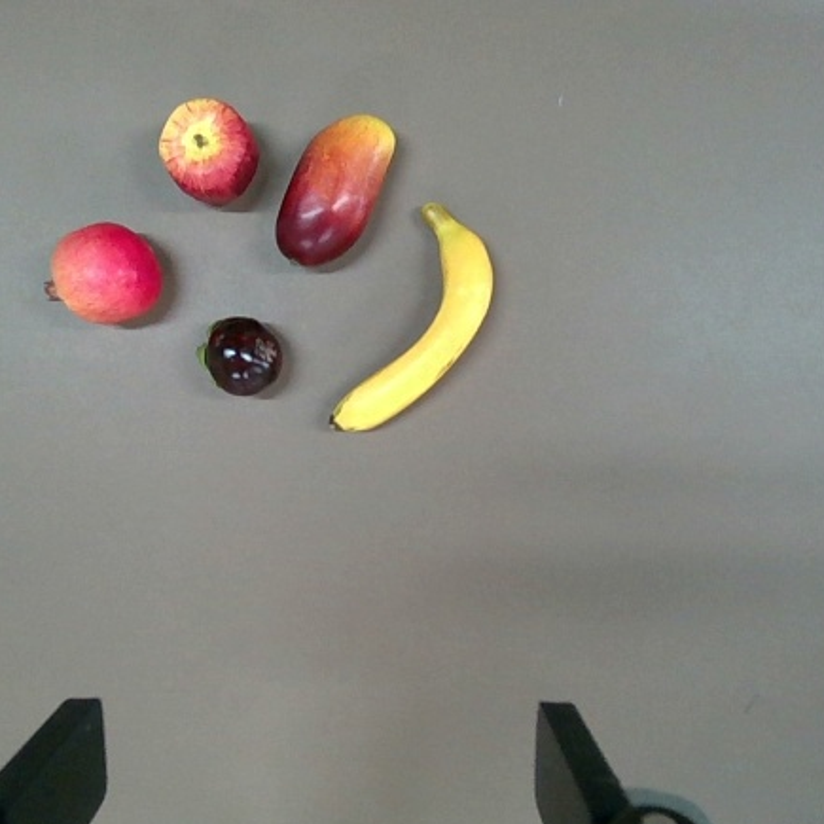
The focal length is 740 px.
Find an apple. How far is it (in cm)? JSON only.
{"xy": [209, 152], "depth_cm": 52.5}
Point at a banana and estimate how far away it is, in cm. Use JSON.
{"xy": [449, 332], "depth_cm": 56.0}
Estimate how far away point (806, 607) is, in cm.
61.5
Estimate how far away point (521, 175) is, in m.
0.580
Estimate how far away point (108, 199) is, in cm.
59.2
